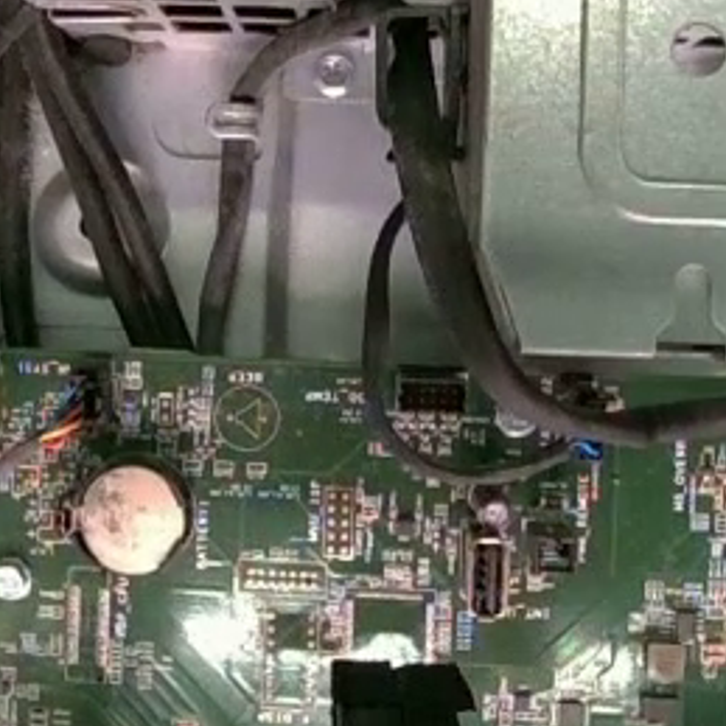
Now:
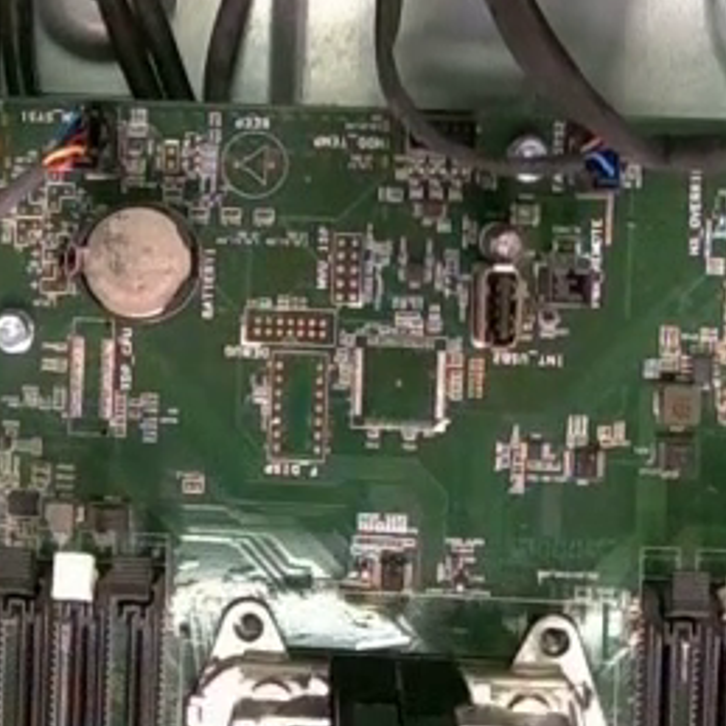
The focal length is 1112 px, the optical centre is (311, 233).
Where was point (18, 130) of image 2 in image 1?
[14, 381]
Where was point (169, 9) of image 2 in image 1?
[163, 246]
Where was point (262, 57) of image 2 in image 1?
[256, 291]
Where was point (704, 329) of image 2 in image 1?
[689, 584]
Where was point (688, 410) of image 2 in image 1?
[672, 666]
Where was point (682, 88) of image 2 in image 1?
hidden
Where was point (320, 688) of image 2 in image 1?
out of view
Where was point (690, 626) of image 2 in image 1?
out of view
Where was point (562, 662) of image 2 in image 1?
out of view
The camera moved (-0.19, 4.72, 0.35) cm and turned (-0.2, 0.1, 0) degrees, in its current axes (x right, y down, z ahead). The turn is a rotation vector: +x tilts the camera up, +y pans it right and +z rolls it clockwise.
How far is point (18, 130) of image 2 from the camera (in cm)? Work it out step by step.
Match in image 1: (14, 381)
Lens distortion: small
With the camera's turn undone = (14, 381) rotated by (0.2, -0.1, 0) degrees = (12, 377)
Disparity in y = 377 - 130 = 247 px
Pixels from centre = 377 - 233 = 144 px
Depth = (focal length * move down - pixels from centre * move ahead) / disparity = (1112 * 4.72 - 144 * 0.35) / 247 = (5248.64 - 50.4) / 247 = 5198.24 / 247 = 21.0 cm
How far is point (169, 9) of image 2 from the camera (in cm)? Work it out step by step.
Match in image 1: (163, 246)
Lens distortion: small
With the camera's turn undone = (163, 246) rotated by (0.2, -0.1, 0) degrees = (161, 242)
Disparity in y = 242 - 9 = 233 px
Pixels from centre = 242 - 233 = 9 px
Depth = (focal length * move down - pixels from centre * move ahead) / disparity = (1112 * 4.72 - 9 * 0.35) / 233 = (5248.64 - 3.15) / 233 = 5245.49 / 233 = 22.5 cm
